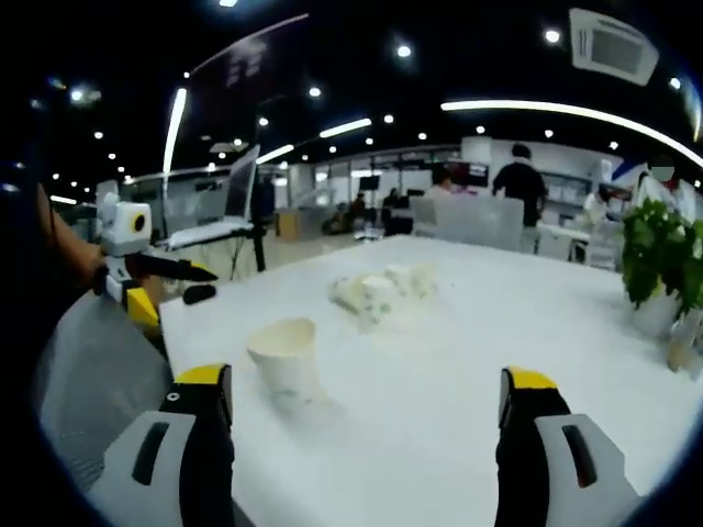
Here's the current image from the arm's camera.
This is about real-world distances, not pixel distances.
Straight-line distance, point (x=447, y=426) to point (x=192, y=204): 6.66 metres.
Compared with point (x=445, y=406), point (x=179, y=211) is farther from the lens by 4.33 metres.
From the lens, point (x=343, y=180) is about 5.44 metres away.
